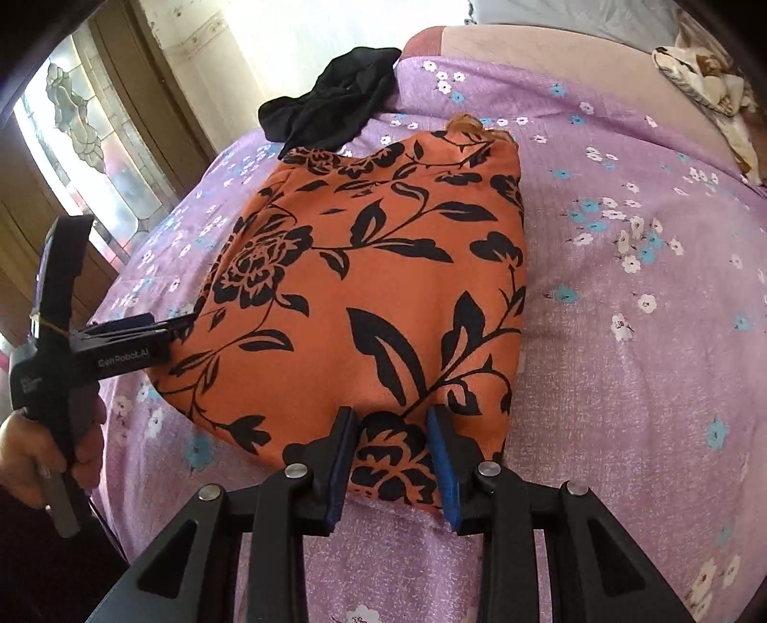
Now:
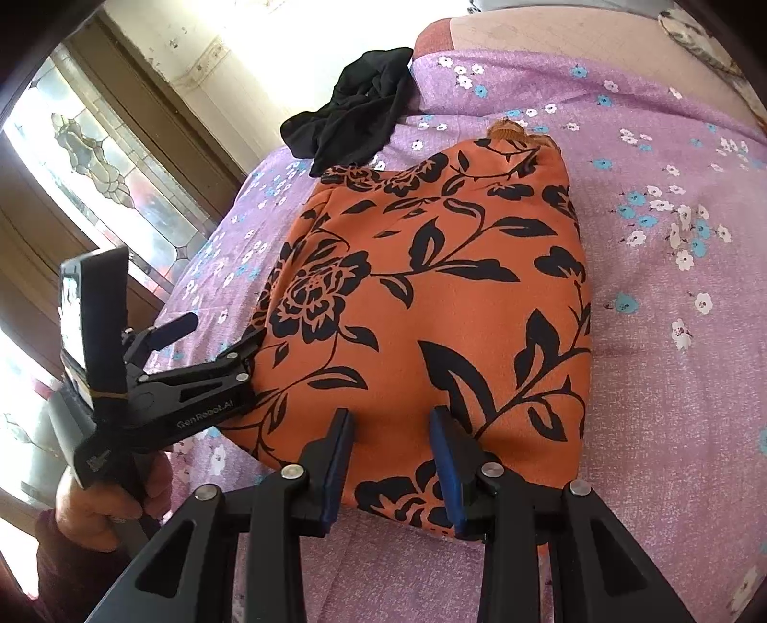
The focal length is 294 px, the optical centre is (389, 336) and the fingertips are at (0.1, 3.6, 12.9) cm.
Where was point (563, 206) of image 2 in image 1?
[510, 194]
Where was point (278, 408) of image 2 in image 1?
[211, 369]
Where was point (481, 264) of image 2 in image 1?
[417, 243]
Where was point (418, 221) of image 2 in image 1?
[364, 201]
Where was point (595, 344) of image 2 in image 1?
[530, 327]
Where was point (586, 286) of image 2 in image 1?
[523, 273]
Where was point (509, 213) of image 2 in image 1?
[453, 198]
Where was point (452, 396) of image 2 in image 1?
[379, 362]
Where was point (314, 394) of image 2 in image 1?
[243, 356]
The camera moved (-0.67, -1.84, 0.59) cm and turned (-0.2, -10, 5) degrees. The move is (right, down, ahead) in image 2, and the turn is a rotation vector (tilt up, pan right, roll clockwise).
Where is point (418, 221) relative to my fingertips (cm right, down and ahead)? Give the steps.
In image 1: (364, 201)
Lens distortion: too large to triangulate
Depth ≈ 16.8 cm
Right of the camera ≈ 1.8 cm
Down from the camera ≈ -7.0 cm
From the fingertips = (right, down, depth) - fingertips = (1.8, -7.0, 16.8) - (0.1, 3.6, 12.9) = (1.7, -10.6, 3.9) cm
Between the fingers? no
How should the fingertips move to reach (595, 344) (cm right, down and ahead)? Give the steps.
In image 1: (530, 327)
Lens distortion: too large to triangulate
Depth ≈ 13.3 cm
Right of the camera ≈ 11.4 cm
Down from the camera ≈ 0.5 cm
From the fingertips = (right, down, depth) - fingertips = (11.4, 0.5, 13.3) - (0.1, 3.6, 12.9) = (11.3, -3.1, 0.4) cm
Between the fingers? no
